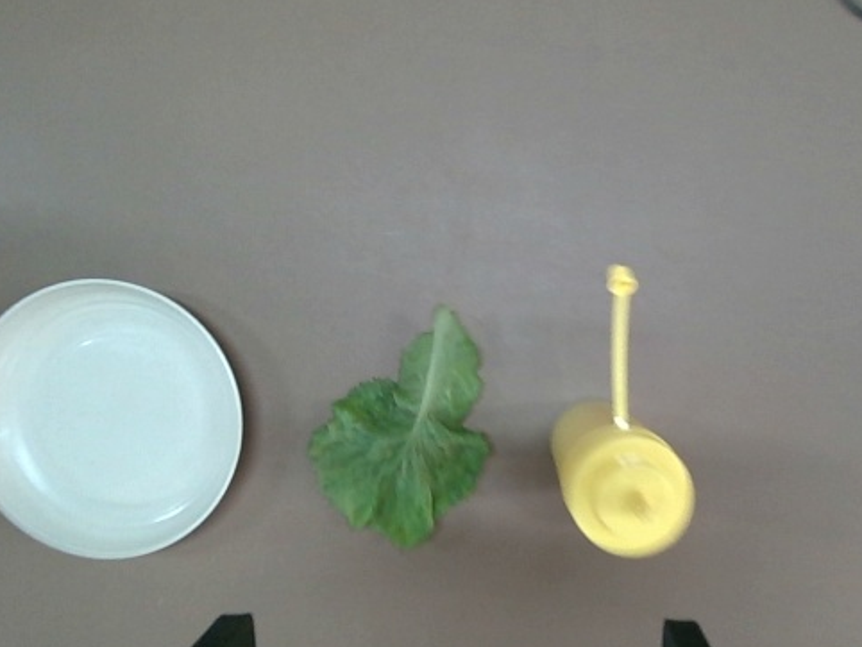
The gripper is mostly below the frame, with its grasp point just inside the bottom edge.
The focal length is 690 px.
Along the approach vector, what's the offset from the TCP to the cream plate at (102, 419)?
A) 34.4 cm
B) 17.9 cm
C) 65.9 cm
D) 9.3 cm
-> A
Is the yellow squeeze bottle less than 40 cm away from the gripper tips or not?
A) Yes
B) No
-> A
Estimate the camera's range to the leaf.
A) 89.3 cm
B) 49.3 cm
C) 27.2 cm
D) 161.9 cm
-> B
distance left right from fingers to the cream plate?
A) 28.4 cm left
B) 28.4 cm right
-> A
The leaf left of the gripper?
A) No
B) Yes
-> B
